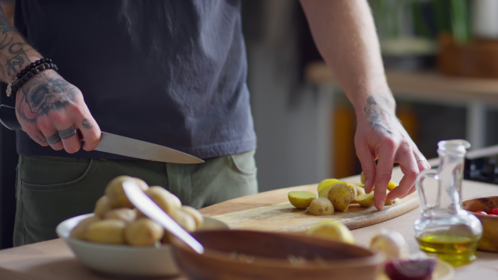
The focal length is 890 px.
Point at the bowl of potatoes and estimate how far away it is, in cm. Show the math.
Position in the image: (130, 232)
Edges: (60, 237), (224, 223)
Apparent size = √((224 − 60)² + (237 − 223)²) = 165 px
Actual size ≈ 19.8 cm
Distance from the camera = focal length × actual size ÷ apparent size = 890 × 19.8 ÷ 165 = 106.8 cm
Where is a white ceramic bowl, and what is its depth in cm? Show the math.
Position in the image: (124, 253)
Edges: (57, 234), (226, 228)
Apparent size = √((226 − 57)² + (234 − 228)²) = 169 px
Actual size ≈ 20.1 cm
Distance from the camera = focal length × actual size ÷ apparent size = 890 × 20.1 ÷ 169 = 105.9 cm
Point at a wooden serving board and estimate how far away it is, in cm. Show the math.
Position in the image: (302, 217)
Edges: (201, 211), (418, 205)
Apparent size = √((418 − 201)² + (211 − 205)²) = 217 px
Actual size ≈ 33.8 cm
Distance from the camera = focal length × actual size ÷ apparent size = 890 × 33.8 ÷ 217 = 138.6 cm
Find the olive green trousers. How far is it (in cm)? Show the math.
Position in the image: (91, 178)
Edges: (17, 198), (256, 168)
Apparent size = √((256 − 17)² + (198 − 168)²) = 241 px
Actual size ≈ 40.5 cm
Distance from the camera = focal length × actual size ÷ apparent size = 890 × 40.5 ÷ 241 = 149.6 cm
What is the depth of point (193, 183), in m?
1.55
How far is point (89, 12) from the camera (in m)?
1.45
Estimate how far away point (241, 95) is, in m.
1.65
